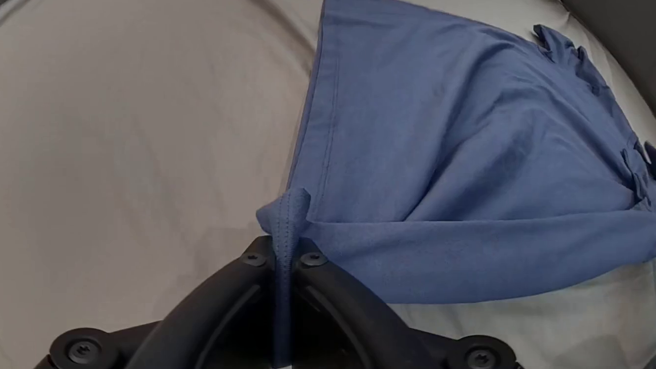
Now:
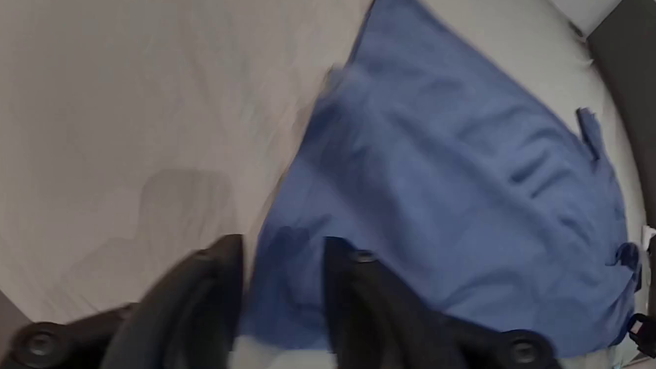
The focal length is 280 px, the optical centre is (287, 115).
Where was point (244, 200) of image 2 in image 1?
hidden
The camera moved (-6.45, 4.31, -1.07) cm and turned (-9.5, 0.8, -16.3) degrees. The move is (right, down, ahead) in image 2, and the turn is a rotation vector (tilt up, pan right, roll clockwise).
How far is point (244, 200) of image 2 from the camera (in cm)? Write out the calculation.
Same point in image 1: hidden, so can't triangulate
Estimated depth: about 15.7 cm
